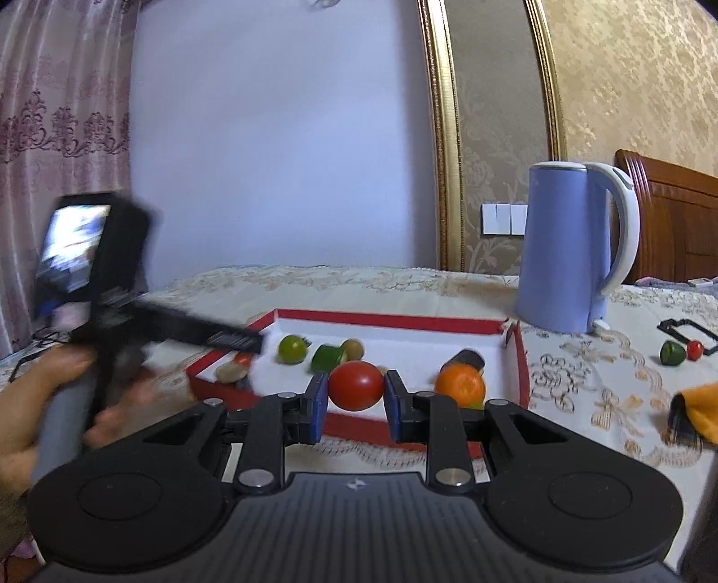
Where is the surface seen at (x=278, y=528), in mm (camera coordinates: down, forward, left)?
(36, 43, 12)

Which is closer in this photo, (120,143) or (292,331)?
(292,331)

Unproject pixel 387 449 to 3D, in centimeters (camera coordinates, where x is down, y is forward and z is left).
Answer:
(11.6, 24.2, -2.5)

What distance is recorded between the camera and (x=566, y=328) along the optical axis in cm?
39.3

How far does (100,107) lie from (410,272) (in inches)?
55.12

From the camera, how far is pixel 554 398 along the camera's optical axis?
0.271 meters

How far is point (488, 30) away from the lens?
0.722 meters

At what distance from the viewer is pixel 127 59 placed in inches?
37.40

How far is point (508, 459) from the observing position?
0.205ft

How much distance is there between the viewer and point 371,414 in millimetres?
254

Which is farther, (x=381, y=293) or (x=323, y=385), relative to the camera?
(x=381, y=293)

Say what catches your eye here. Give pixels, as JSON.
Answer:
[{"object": "wooden headboard", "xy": [673, 215]}, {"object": "pink curtain", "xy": [59, 112]}, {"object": "orange cloth", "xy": [700, 411]}]

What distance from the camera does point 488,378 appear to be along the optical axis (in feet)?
1.041

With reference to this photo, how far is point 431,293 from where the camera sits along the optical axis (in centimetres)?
59.4

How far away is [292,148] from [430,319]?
2.889 feet

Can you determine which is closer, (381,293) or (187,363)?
(187,363)

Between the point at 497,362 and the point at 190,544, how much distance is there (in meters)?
0.357

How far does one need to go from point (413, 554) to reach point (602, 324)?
0.463 meters
